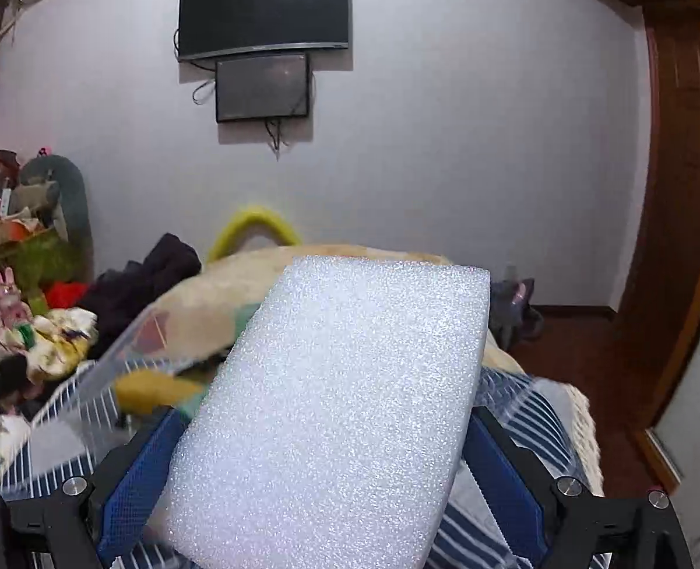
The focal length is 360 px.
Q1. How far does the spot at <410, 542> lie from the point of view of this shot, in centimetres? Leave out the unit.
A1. 7.2

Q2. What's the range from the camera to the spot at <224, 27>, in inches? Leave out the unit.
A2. 45.6

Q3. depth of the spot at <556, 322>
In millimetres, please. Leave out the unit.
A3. 1851

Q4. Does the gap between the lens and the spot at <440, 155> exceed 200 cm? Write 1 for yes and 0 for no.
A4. 0

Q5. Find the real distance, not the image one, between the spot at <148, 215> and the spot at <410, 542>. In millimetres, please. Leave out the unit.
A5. 1787

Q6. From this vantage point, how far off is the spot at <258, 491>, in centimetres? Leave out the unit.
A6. 8.3

